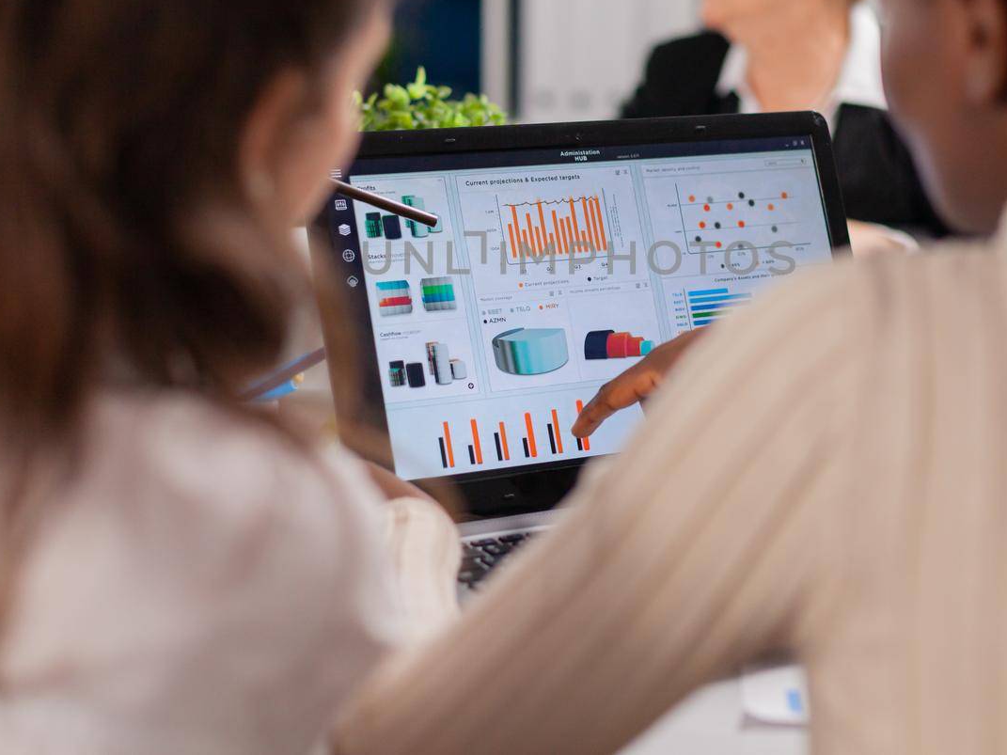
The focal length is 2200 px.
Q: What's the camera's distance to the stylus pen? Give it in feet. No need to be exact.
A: 5 feet or so.
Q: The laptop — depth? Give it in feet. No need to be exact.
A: The laptop sits about 5 feet away.
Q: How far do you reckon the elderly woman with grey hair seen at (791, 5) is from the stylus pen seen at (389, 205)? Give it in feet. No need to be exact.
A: It comes to 3 feet.
